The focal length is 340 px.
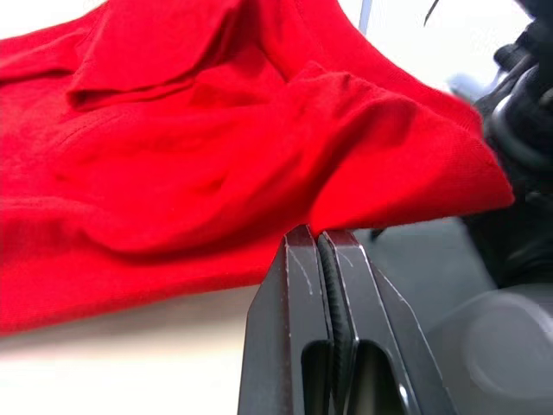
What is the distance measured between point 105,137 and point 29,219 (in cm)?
5.0

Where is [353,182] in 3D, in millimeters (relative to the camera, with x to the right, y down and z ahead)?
(21, -6, 93)

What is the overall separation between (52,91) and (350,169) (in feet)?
0.657

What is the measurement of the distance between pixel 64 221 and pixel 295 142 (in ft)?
0.308

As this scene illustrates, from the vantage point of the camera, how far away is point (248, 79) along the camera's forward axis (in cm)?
18.0

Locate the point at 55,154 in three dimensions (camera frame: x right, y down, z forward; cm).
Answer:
(-10.5, -2.5, 16.0)

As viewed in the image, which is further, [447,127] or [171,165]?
[171,165]

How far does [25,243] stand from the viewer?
126 mm

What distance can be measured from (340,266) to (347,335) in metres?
0.014

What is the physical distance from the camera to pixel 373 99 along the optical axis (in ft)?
0.315

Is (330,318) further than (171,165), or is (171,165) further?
(171,165)

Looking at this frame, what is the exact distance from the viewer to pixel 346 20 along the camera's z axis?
0.572 feet

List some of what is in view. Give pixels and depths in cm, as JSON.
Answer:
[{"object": "fabric", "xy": [285, 156], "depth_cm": 9.9}]

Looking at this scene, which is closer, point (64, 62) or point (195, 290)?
point (195, 290)

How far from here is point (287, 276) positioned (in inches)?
2.67

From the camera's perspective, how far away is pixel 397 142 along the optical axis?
9.3cm

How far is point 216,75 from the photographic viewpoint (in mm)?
182

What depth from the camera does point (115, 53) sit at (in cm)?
18.8
